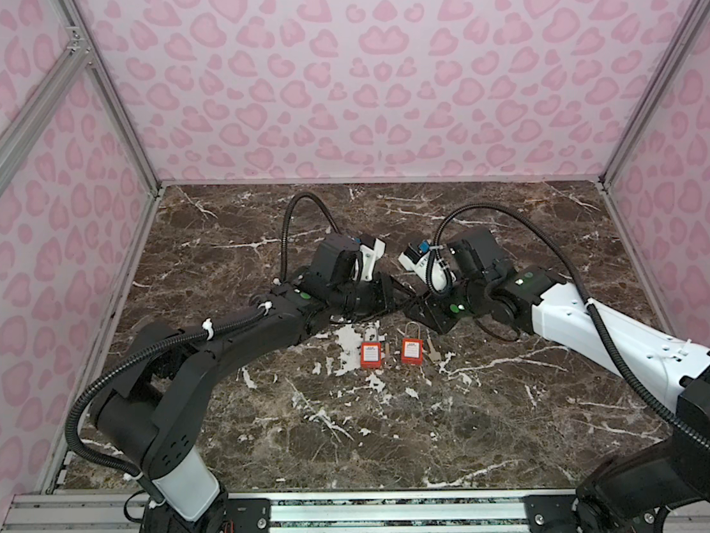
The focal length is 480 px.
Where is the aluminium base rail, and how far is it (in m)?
(408, 527), 0.759 m
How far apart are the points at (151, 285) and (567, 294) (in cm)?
83.7
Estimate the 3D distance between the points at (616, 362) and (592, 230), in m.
0.726
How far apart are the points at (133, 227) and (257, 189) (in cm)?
32.1
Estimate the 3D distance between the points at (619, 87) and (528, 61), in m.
0.229
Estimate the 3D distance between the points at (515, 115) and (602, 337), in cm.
72.9
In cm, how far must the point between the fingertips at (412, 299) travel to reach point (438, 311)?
11.3
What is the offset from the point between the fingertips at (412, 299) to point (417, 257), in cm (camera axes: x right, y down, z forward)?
-0.4, -8.2, -10.2
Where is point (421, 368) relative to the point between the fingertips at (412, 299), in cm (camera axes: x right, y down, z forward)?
2.5, 14.2, 6.2
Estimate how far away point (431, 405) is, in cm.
87.1
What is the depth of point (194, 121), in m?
1.123
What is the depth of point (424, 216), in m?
1.154
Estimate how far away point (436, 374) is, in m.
0.907
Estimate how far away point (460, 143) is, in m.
1.186
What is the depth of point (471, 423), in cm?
84.9
